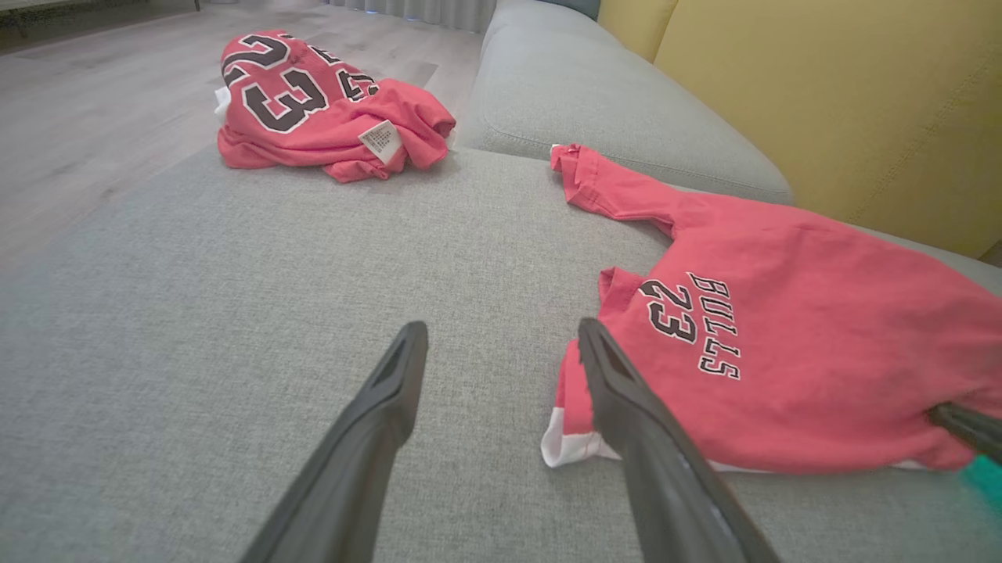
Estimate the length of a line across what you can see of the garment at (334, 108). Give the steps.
Real size ≈ 16.9 cm
Edge pixels: (231, 95), (454, 125)
Size in pixels = √((454 - 231)² + (125 - 95)²) = 225 px
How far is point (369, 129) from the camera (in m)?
0.27
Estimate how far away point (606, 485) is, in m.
0.16
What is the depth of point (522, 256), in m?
0.25
